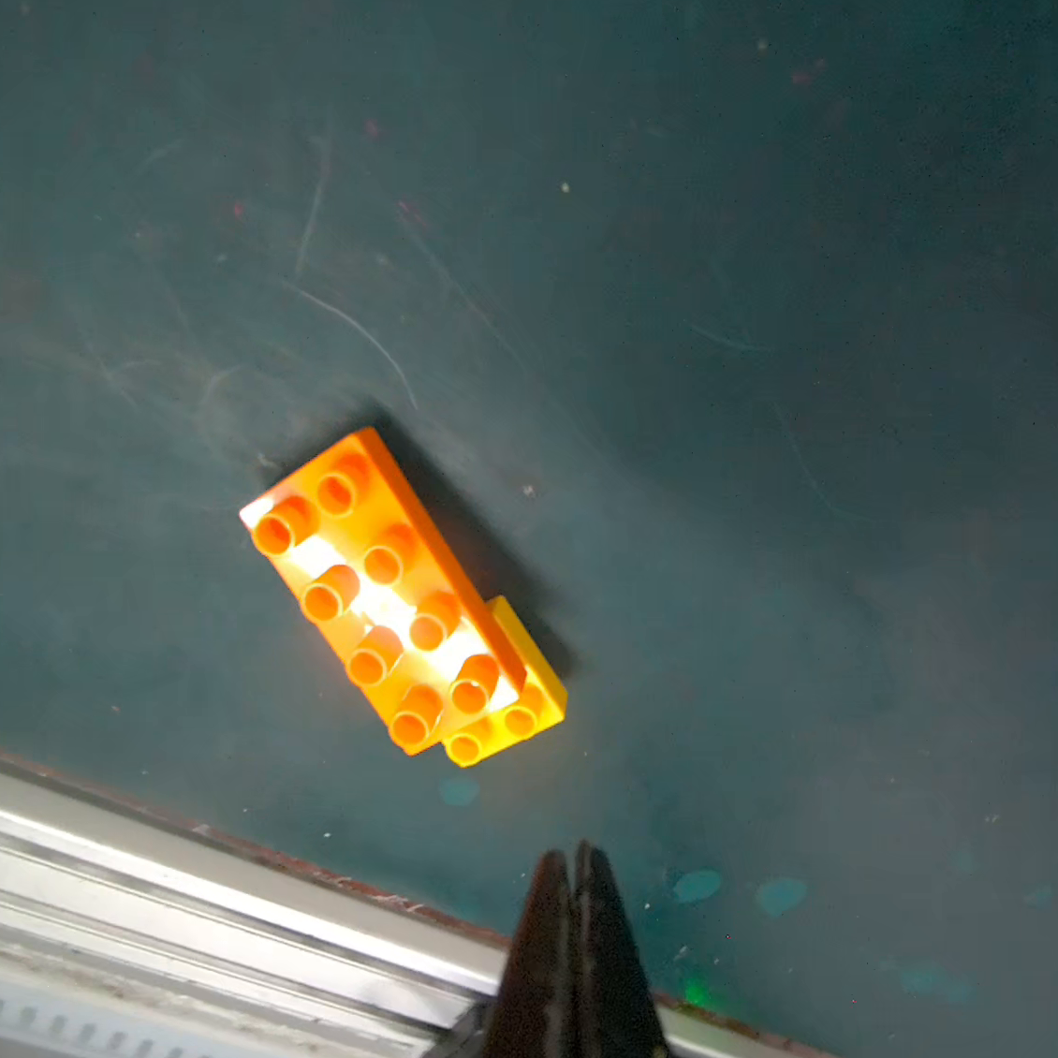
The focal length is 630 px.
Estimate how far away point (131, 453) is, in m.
0.140
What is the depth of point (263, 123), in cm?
11.2
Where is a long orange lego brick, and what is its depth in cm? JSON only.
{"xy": [445, 663], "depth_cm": 13.8}
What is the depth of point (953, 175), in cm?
11.6
